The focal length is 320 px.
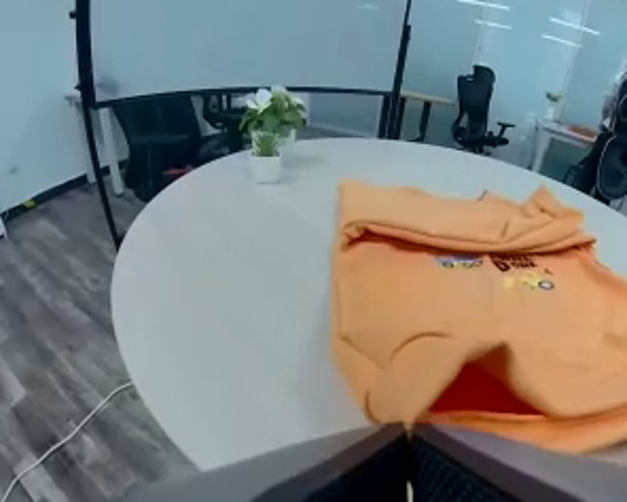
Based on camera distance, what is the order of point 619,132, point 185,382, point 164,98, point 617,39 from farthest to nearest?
point 617,39 > point 619,132 > point 164,98 > point 185,382

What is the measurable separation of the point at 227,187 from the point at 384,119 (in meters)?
2.764

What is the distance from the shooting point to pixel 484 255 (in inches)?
13.65

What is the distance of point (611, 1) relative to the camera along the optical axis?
6.355 ft

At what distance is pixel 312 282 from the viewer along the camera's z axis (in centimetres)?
33.6

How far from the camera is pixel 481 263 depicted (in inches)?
13.07

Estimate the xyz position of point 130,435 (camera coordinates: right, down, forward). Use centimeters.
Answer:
(-60.7, 55.9, 90.9)

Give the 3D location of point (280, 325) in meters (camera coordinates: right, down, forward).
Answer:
(-0.030, 0.065, 0.286)

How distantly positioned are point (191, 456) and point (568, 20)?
4324 millimetres

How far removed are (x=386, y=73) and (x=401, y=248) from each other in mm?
1252

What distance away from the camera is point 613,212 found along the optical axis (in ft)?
1.808

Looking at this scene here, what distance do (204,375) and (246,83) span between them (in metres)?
1.070

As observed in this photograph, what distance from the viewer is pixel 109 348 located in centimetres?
116.2

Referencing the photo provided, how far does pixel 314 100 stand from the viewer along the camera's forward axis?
14.432 feet

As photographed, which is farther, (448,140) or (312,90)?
(448,140)

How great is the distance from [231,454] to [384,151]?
2.509 ft

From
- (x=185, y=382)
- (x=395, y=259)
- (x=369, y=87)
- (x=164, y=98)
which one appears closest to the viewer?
(x=185, y=382)

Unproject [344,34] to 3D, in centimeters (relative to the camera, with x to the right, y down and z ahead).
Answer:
(8.0, -83.9, 112.7)

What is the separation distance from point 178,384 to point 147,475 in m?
0.893

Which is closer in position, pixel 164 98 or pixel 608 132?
pixel 164 98

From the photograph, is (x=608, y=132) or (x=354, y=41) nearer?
(x=354, y=41)

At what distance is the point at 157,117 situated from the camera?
1.368m

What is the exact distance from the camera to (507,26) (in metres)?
2.708
